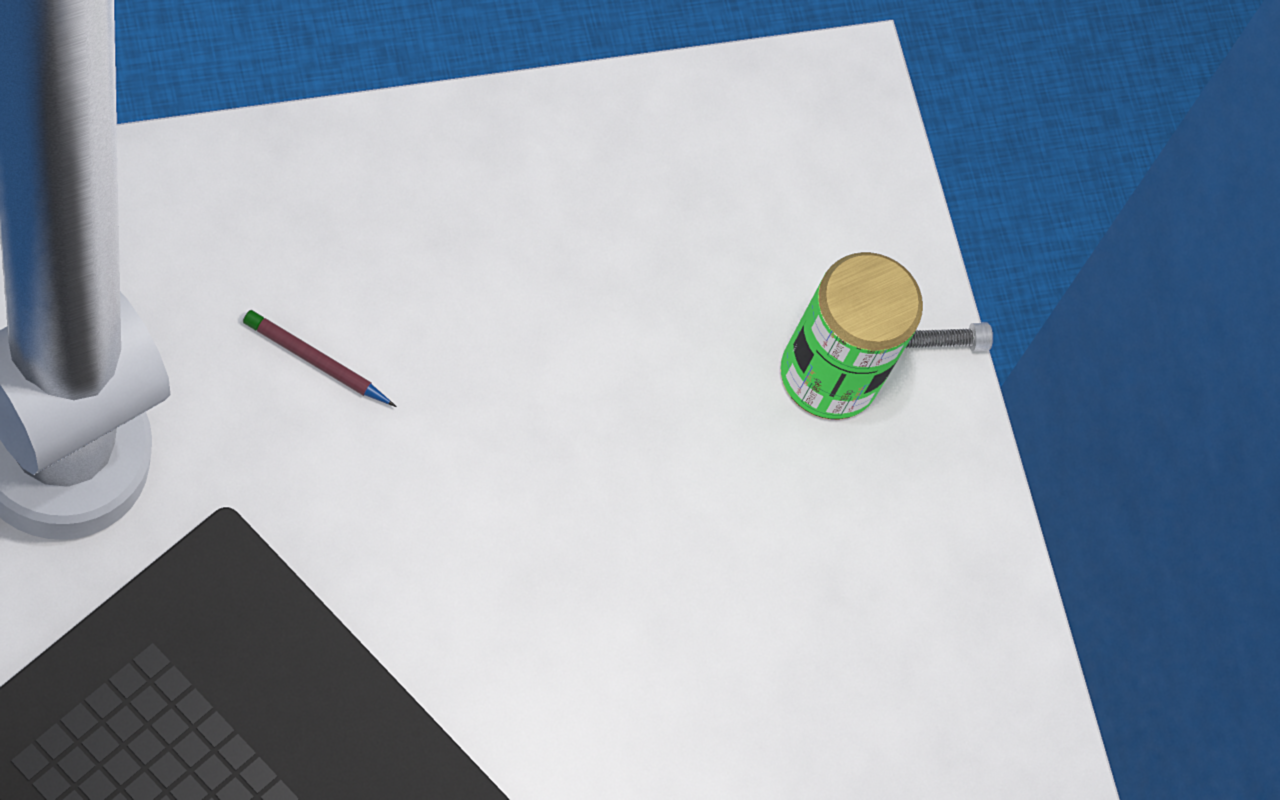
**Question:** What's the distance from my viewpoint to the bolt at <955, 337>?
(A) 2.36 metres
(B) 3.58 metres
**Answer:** (A)

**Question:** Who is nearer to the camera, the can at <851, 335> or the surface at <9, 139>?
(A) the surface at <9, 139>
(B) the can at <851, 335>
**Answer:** (A)

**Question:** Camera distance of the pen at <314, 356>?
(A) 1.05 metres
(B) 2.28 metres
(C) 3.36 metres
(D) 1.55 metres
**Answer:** (B)

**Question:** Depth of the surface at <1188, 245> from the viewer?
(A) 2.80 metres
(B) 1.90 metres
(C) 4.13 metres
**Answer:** (A)

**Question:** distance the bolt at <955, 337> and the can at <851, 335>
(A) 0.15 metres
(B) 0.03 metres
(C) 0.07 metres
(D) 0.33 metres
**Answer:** (A)

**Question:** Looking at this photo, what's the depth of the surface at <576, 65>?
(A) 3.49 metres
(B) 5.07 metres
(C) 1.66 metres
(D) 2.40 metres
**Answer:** (D)

